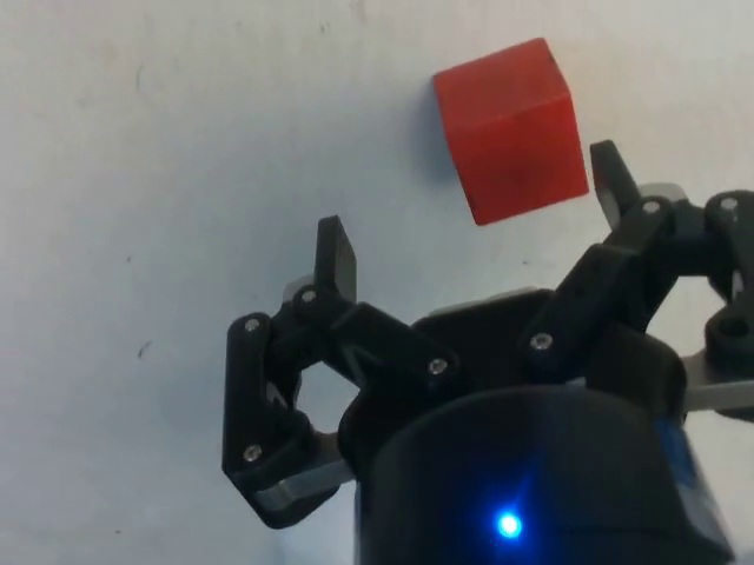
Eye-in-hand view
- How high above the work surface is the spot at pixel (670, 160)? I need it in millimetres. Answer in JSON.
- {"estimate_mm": 0}
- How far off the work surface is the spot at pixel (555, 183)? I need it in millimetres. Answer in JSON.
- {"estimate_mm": 51}
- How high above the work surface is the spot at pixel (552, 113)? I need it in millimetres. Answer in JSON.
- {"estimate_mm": 50}
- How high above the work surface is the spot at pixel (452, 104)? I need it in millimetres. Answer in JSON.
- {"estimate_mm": 29}
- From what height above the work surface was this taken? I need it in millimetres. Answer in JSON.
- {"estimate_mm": 291}
